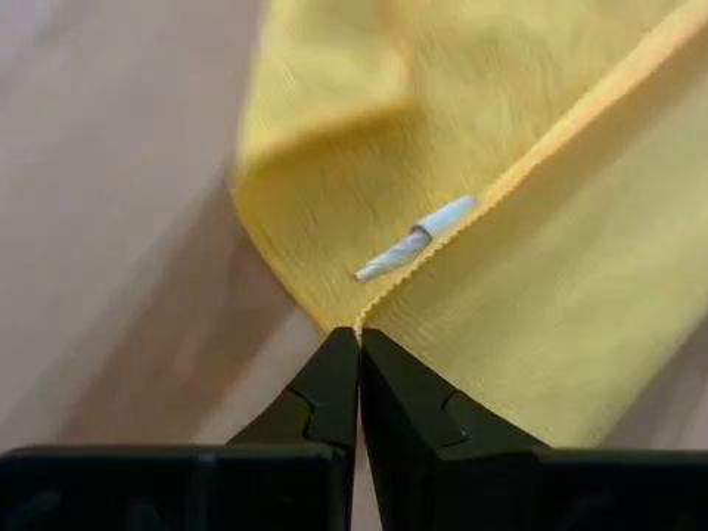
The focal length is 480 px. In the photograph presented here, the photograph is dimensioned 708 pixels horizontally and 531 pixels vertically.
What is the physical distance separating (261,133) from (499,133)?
0.243 ft

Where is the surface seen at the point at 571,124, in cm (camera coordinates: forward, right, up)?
(15.3, 6.7, 4.4)

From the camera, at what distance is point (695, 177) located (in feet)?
0.525

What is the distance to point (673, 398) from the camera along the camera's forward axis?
6.33 inches

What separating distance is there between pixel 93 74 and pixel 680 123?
18.6 cm

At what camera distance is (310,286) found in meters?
0.141

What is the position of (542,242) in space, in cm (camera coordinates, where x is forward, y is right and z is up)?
(15.0, 5.7, 0.7)

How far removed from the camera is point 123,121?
13.9 centimetres

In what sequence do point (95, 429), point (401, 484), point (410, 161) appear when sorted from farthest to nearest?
point (410, 161) > point (95, 429) > point (401, 484)

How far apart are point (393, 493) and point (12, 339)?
4.45 inches

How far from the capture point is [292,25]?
14.5 centimetres

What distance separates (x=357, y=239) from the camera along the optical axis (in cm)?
14.4

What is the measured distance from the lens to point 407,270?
0.467 ft

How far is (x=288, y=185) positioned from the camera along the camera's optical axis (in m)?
0.142

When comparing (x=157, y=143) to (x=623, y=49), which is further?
(x=623, y=49)

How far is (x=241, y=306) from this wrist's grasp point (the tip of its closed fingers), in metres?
0.046

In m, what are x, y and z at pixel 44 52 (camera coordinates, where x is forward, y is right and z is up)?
(0.137, -0.093, 0.064)

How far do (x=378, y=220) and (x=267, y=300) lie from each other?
4.1cm

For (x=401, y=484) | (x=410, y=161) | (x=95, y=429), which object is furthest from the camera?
(x=410, y=161)

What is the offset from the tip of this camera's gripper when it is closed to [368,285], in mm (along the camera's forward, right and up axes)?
(33, 1, 14)

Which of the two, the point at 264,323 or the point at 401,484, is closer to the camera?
the point at 401,484

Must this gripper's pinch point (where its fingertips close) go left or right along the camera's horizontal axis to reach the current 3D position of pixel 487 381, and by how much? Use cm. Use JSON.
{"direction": "right", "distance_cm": 3.7}

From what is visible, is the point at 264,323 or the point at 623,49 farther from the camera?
the point at 623,49

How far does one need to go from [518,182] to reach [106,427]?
0.456 ft

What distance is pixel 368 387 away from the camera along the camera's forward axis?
0.286ft

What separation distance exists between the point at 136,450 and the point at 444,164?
13.2cm

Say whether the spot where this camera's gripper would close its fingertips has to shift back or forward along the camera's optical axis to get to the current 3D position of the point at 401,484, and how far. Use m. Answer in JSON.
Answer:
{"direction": "back", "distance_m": 0.039}
